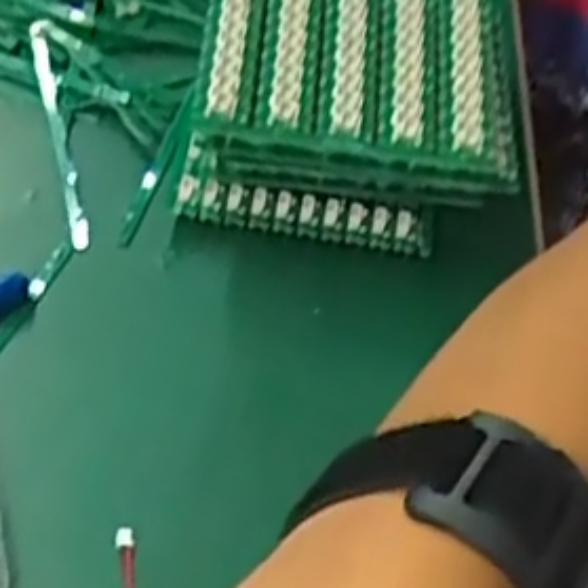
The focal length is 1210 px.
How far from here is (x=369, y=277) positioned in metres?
0.378

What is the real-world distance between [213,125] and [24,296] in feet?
0.243

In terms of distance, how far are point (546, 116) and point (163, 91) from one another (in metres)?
0.557

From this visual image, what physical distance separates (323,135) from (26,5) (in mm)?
134

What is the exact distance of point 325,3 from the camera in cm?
38.1

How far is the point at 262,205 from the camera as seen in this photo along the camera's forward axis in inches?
14.63

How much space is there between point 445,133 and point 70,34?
0.140 meters

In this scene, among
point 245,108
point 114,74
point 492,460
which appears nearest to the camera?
point 492,460

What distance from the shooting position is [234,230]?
0.375 meters

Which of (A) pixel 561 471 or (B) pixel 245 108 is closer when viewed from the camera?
(A) pixel 561 471

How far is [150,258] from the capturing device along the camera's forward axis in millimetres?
374

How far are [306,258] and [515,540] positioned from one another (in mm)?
159

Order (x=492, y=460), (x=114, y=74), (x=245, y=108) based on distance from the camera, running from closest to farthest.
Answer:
(x=492, y=460) → (x=245, y=108) → (x=114, y=74)

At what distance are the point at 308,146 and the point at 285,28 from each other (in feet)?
0.143

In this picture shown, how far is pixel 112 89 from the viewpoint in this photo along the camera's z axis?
40.3 cm

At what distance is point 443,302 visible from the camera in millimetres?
379

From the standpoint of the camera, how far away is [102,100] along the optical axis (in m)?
0.400

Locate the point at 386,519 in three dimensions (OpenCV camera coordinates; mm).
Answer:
(18, 44, 238)

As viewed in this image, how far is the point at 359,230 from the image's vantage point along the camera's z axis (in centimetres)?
37.3

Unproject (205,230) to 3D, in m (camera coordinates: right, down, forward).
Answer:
(-0.027, -0.020, 0.374)

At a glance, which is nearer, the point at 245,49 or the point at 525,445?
the point at 525,445

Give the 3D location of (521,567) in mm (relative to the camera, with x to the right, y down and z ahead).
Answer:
(43, 52, 232)
